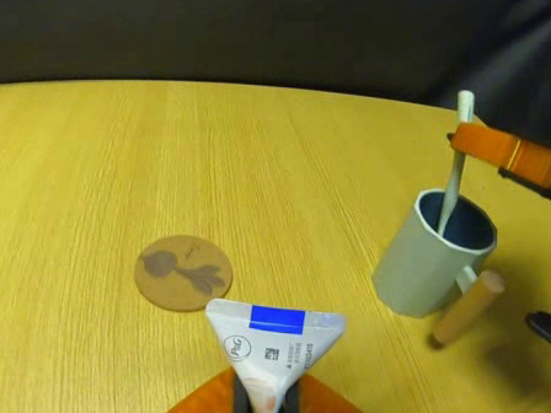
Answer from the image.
**Question:** Dragging the mouse pointer from the toothpaste to the cup in this image, which way would it move, right or left?
**Answer:** right

**Question:** Sweeping your eyes across the image from right to left, which do you reach first, the cup or the toothpaste?
**Answer:** the cup

**Question:** If the cup were put where the toothpaste is and the toothpaste where the cup is, would the toothpaste be moving away from the camera?
**Answer:** yes

**Question:** If you ran a tape measure from the lens to each object, which of the toothpaste or the cup would give the larger reading?
**Answer:** the cup

**Question:** Sweeping upward from the bottom border of the picture, would the toothpaste be reached before the cup?
**Answer:** yes

